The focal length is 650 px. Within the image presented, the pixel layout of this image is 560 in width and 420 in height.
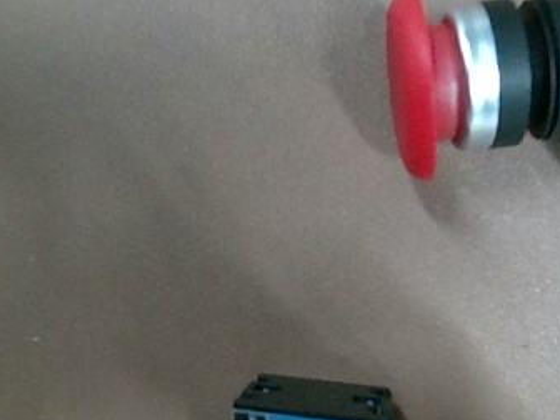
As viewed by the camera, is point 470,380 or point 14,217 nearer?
point 470,380

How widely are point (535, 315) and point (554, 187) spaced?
0.099 ft

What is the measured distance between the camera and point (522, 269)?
0.491ft

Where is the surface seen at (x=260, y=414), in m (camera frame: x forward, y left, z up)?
(0.133, 0.004, -0.043)

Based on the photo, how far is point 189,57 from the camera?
16.3 cm

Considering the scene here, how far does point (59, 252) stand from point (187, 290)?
1.44 inches

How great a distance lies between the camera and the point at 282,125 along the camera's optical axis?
6.25 inches

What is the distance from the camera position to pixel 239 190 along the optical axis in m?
0.16

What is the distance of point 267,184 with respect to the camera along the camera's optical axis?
15.9 centimetres

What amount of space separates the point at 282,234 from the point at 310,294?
1.6cm

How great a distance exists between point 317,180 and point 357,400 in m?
0.05

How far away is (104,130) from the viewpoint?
0.548ft

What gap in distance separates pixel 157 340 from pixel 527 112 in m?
0.10

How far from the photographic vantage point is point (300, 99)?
0.16 meters

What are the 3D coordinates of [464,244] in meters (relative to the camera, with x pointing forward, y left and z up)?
(0.152, -0.043, -0.008)

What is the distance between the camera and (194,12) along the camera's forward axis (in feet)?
0.53

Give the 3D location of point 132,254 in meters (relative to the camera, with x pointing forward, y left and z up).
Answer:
(0.166, 0.038, -0.011)

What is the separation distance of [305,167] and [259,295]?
0.111ft

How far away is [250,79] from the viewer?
0.525 feet
